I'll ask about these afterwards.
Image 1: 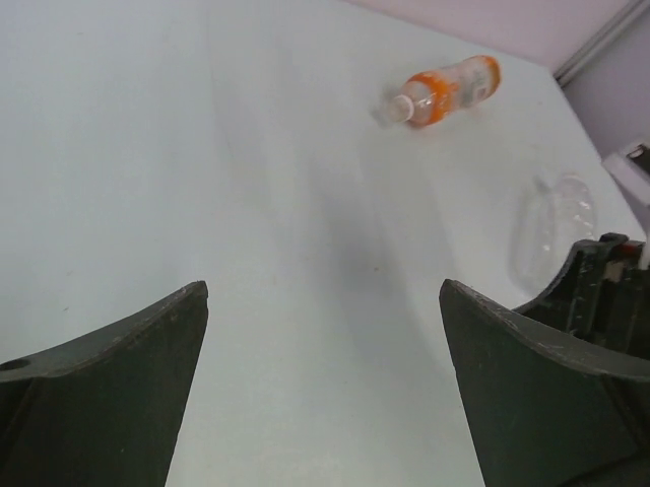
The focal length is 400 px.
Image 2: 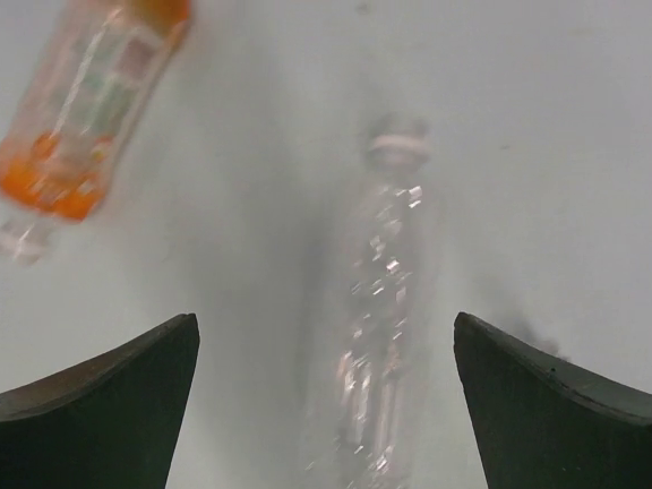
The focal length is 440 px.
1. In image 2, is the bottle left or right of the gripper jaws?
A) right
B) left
B
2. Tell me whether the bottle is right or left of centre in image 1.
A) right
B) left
A
